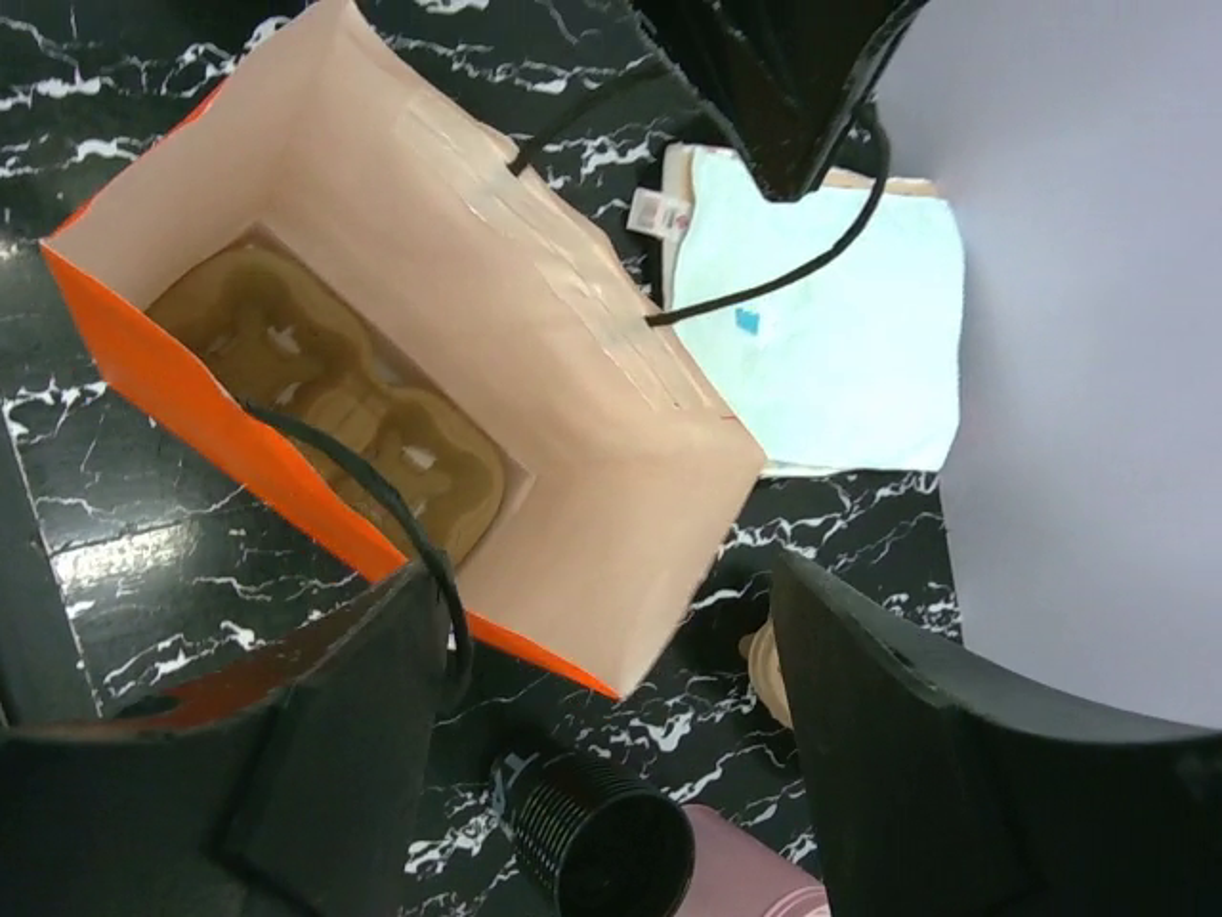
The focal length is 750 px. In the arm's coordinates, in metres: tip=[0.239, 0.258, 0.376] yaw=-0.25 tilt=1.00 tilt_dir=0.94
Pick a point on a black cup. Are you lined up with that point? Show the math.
Black cup: pixel (608, 841)
Going straight down, the gripper lands at: (326, 515)
Gap right in the image ≈ 0.156 m
Gap up in the image ≈ -0.209 m
Image right, in the arm's axes = (cos(yaw), sin(yaw)) = (cos(-0.25), sin(-0.25)) = (0.969, -0.247)
Image up, in the arm's axes = (-sin(yaw), cos(yaw)) = (0.247, 0.969)
Move = gap right × image right + gap up × image up = 0.156 × (0.969, -0.247) + (-0.209) × (0.247, 0.969) = (0.100, -0.241) m
New position = tip + move = (0.239, 0.258) + (0.100, -0.241) = (0.339, 0.017) m
Distance to move = √(0.100² + (-0.241)²) = 0.261 m
Lined up (within 0.02 m)? 0.261 ≥ 0.02, so no
